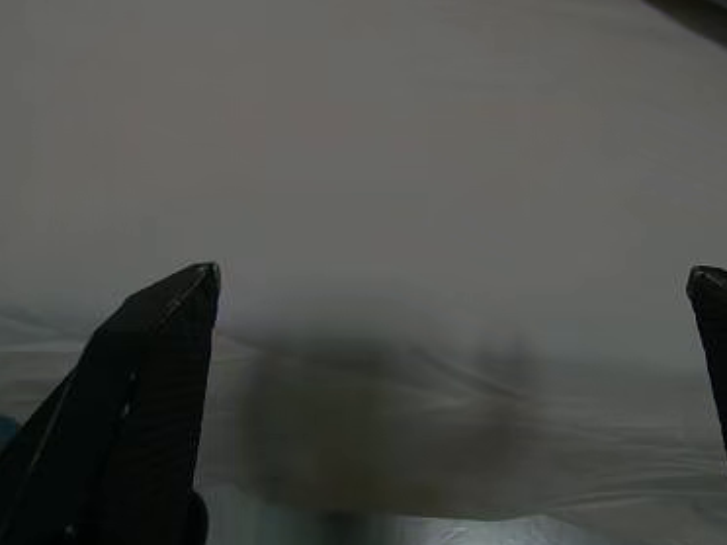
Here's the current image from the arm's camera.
is point (x=647, y=227) behind point (x=165, y=463) depth-wise
Answer:
Yes.
Is point (x=555, y=83) less than 17 cm out from the lens?
Answer:
No.
Okay, point (x=309, y=407) versus point (x=645, y=475): which one's closer to the camera?
Answer:
Point (x=309, y=407).
How far does the camera sit from point (x=342, y=133)?
Answer:
Approximately 30.4 cm.
Depth of point (x=589, y=452) from the viewer?
Answer:
Approximately 33.0 cm.
